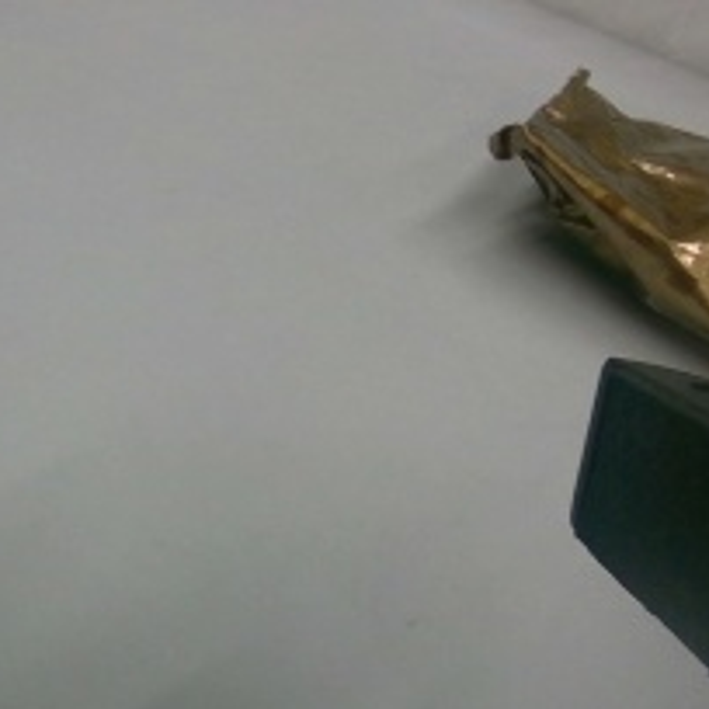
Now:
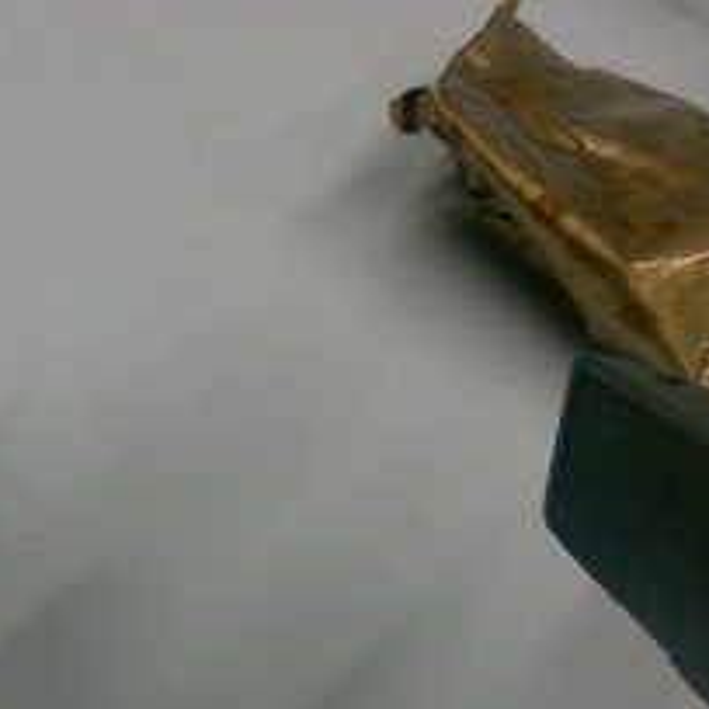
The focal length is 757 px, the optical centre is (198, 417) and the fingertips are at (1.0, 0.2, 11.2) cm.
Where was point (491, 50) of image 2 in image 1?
[567, 107]
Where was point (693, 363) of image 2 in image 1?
out of view
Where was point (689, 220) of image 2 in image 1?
out of view
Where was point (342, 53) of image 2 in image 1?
[445, 115]
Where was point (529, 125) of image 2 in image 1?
[597, 153]
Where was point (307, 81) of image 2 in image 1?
[418, 134]
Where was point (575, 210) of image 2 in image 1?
[632, 206]
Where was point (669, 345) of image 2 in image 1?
[707, 301]
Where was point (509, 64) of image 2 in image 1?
[581, 116]
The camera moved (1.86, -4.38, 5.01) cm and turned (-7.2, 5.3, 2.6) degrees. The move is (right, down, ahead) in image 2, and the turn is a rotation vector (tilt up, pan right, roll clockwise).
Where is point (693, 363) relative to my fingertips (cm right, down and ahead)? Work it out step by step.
Match in image 1: out of view, so can't triangulate
Depth by eye ≈ 13.8 cm
Right of the camera = (x − centre x) × depth / focal length = (693 − 198) × 13.8 / 757 = 9.0 cm
Down from the camera = (y − centre y) × depth / focal length = (363 − 417) × 13.8 / 757 = -1.0 cm
From the fingertips = (right, down, depth) − fingertips = (9.0, -1.0, 13.8) − (1.0, 0.2, 11.2) = (8.0, -1.2, 2.6) cm
Between the fingers? no
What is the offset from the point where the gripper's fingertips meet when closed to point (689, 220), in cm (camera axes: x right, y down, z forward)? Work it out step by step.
Match in image 1: out of view, so can't triangulate
Depth by eye ≈ 14.7 cm
Right of the camera = (x − centre x) × depth / focal length = (689 − 198) × 14.7 / 757 = 9.5 cm
Down from the camera = (y − centre y) × depth / focal length = (220 − 417) × 14.7 / 757 = -3.8 cm
From the fingertips = (right, down, depth) − fingertips = (9.5, -3.8, 14.7) − (1.0, 0.2, 11.2) = (8.5, -4.0, 3.5) cm
Between the fingers? no
